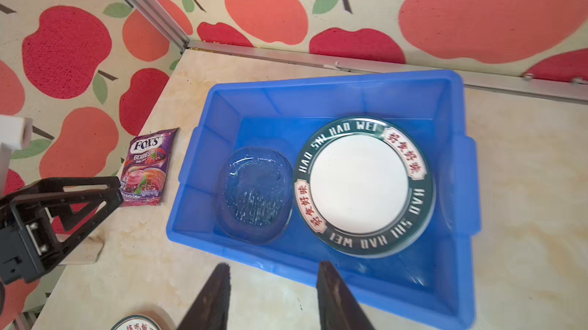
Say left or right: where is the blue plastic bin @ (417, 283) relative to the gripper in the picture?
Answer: Right.
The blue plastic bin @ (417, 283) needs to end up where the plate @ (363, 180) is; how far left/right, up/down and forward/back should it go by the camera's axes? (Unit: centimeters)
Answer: Left by 4.7 centimeters; up by 10.8 centimeters; forward by 4.9 centimeters.
